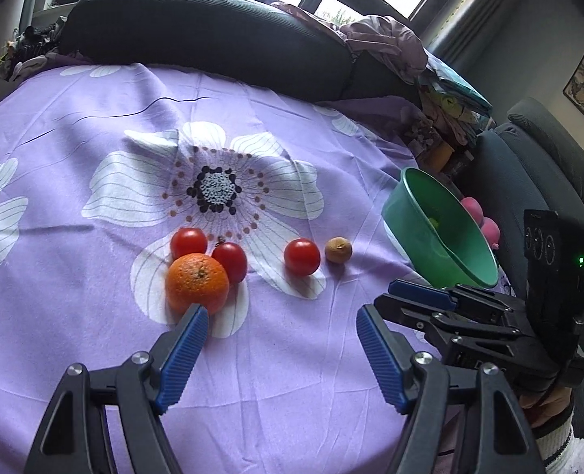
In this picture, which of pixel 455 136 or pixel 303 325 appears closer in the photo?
pixel 303 325

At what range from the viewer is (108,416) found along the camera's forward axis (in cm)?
7.2

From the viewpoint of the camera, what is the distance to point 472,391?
0.055m

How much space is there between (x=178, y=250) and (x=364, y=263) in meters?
0.177

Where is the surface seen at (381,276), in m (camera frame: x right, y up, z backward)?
(0.091, -0.040, -0.239)

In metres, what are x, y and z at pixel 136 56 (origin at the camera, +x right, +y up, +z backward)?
(-0.326, 0.389, -0.345)

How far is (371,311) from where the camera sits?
107mm

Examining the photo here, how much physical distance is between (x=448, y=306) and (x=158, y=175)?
0.878ft

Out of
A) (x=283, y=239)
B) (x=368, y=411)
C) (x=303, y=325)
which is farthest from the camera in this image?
(x=283, y=239)

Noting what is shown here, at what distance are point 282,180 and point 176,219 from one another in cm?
11.4

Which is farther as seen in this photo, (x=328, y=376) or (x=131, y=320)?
(x=328, y=376)

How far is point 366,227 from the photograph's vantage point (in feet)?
0.883

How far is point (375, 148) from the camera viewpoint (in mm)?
463

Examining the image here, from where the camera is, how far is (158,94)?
0.890 ft

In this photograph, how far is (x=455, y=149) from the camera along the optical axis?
70.2 centimetres

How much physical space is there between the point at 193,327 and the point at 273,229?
0.146 m

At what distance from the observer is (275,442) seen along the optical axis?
0.105 metres

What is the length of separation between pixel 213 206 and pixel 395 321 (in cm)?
17.2

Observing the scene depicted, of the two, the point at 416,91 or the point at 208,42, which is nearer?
the point at 208,42

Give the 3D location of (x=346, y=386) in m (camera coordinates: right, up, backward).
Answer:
(0.041, -0.109, -0.157)

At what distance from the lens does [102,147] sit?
0.548 ft

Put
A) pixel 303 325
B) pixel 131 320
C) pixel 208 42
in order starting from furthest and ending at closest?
1. pixel 208 42
2. pixel 303 325
3. pixel 131 320

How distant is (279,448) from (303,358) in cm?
7.3
